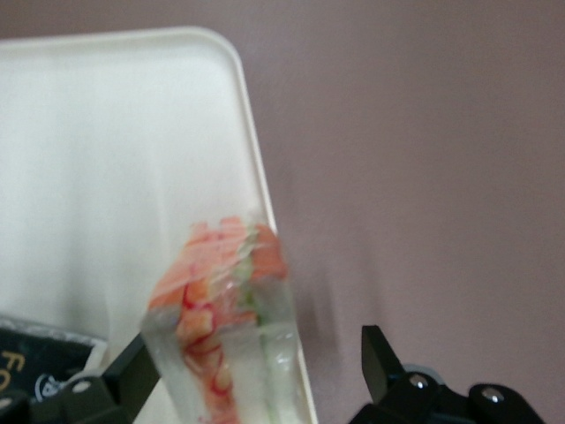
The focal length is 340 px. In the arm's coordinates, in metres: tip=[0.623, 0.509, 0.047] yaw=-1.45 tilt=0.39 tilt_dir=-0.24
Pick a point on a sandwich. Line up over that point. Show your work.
Sandwich: at (231, 319)
Spot straight below the gripper: (265, 329)
Error right in the picture ≈ -0.014 m
Error up in the picture ≈ 0.006 m
Picture right, in the arm's axes = (cos(yaw), sin(yaw)) = (cos(-1.45), sin(-1.45)) = (0.121, -0.993)
Picture up, in the arm's axes = (-sin(yaw), cos(yaw)) = (0.993, 0.121)
Move = error right * picture right + error up * picture up = -0.014 * (0.121, -0.993) + 0.006 * (0.993, 0.121) = (0.004, 0.015) m
New position = tip + move = (0.623, 0.509) + (0.004, 0.015) = (0.627, 0.524) m
Length of the move = sqrt(0.004^2 + 0.015^2) = 0.016 m
Lined up before moving (within 0.02 m)? 0.016 < 0.02, so yes
